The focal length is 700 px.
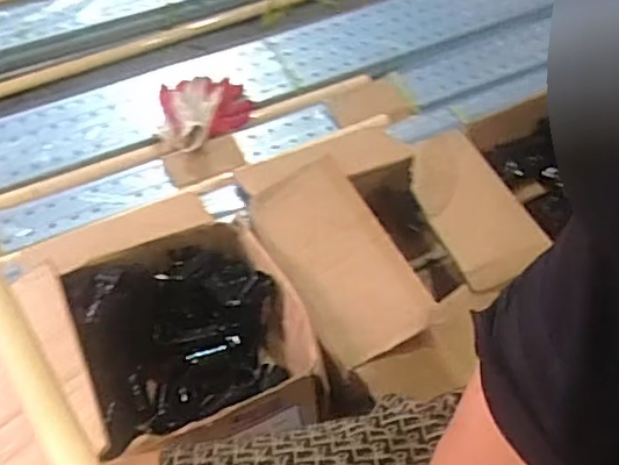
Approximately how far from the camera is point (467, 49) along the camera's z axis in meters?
1.401

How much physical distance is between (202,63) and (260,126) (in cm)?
18.6

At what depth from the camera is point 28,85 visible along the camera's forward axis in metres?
1.399

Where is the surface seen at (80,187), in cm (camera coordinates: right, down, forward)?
(-37.6, -7.3, 115.1)

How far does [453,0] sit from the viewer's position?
1.486m

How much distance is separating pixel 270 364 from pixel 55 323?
0.278 m

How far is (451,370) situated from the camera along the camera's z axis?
0.835 m

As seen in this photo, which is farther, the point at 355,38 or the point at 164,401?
the point at 355,38

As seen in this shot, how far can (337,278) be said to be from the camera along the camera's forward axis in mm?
906

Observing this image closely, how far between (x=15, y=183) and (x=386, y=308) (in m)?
0.671

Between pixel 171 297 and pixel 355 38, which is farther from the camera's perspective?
pixel 355 38

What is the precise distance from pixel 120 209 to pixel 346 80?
0.498 m

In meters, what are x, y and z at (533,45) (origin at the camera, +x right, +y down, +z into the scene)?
(0.449, -0.373, 1.392)

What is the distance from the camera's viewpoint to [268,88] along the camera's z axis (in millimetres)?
1312

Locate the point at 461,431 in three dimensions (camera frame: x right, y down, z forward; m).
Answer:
(0.079, 0.103, 0.363)

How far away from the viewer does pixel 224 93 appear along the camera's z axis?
50.06 inches

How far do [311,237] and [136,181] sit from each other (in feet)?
1.228

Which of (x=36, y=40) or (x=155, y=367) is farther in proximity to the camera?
(x=36, y=40)

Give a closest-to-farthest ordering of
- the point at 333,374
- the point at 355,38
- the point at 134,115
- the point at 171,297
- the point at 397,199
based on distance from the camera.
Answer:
1. the point at 333,374
2. the point at 171,297
3. the point at 397,199
4. the point at 134,115
5. the point at 355,38

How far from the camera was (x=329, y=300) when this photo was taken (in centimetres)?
88.4

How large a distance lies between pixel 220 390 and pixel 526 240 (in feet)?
1.485

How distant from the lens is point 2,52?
4.430 ft

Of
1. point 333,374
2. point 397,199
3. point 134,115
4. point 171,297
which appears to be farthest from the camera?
point 134,115
